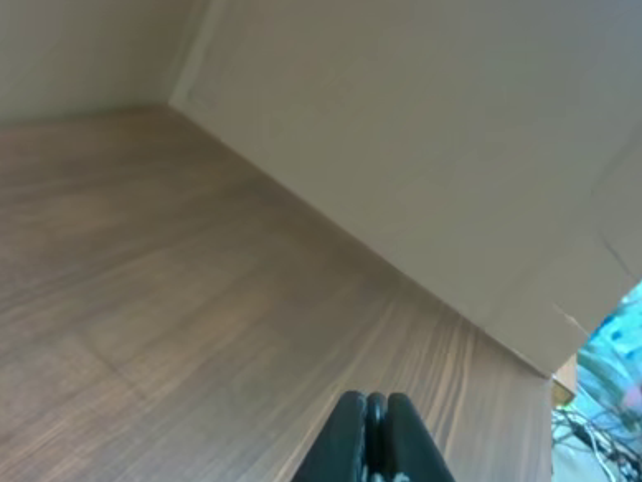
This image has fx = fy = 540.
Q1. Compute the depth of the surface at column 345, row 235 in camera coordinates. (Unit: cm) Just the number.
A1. 88.0

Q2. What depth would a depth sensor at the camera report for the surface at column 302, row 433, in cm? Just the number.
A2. 52.1

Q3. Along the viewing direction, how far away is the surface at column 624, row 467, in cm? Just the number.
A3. 218.0

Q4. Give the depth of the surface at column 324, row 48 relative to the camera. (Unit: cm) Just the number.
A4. 81.8

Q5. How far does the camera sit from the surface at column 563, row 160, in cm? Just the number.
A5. 71.9

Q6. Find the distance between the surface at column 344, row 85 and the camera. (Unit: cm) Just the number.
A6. 82.2

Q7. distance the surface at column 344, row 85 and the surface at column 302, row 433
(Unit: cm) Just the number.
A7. 52.3

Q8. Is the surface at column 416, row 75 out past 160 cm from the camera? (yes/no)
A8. no

